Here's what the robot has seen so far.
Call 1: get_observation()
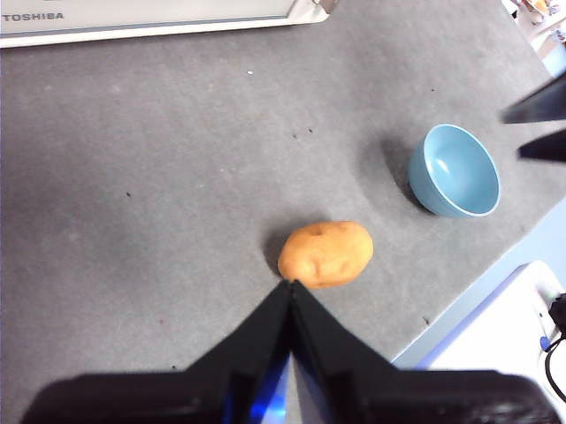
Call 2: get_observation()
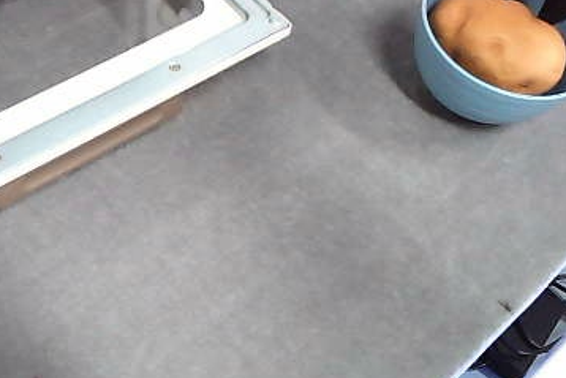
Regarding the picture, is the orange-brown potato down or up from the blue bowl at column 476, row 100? Up.
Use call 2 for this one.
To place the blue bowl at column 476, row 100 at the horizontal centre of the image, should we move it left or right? Left.
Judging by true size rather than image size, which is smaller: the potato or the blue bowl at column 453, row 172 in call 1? The potato.
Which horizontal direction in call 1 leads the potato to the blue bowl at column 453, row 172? Right.
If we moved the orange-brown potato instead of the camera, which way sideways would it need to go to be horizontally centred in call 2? Left.
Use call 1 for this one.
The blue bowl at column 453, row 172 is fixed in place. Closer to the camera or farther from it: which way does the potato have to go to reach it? Farther.
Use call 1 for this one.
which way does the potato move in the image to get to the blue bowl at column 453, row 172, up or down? Up.
